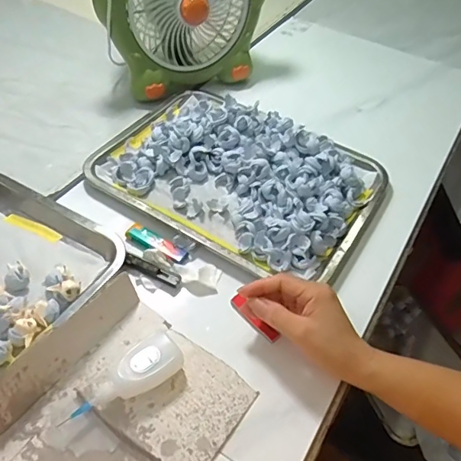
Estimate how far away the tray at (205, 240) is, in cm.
58.7
